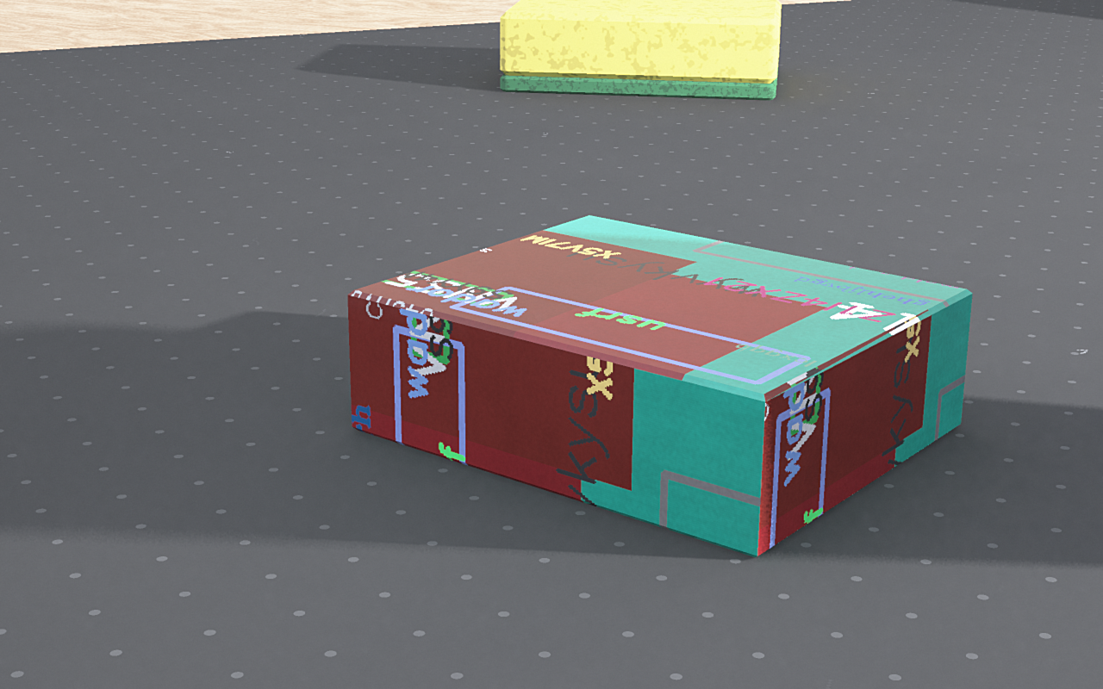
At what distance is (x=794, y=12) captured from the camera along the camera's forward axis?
0.84m

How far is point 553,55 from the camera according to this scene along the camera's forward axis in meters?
0.62

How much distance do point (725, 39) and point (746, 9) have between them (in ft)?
0.10

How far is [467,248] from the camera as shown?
1.370 feet

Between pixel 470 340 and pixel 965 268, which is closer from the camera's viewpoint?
pixel 470 340

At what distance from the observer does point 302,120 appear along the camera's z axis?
1.877 ft

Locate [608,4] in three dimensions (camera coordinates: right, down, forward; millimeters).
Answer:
(22, -129, 640)

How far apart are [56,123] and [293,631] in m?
0.38

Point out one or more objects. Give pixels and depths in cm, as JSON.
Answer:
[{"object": "box", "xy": [663, 374], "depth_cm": 25.4}]

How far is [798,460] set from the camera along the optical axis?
0.26m

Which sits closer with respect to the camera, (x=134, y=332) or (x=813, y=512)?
(x=813, y=512)

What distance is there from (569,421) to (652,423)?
1.6 centimetres

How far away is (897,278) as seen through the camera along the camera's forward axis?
30.1cm

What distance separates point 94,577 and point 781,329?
11.3 cm

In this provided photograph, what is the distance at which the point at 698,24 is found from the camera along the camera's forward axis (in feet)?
1.99

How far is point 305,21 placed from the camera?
13.425 feet

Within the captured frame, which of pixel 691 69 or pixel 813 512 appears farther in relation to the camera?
pixel 691 69

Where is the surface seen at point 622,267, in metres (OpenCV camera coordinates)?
(0.013, -0.014, 0.307)
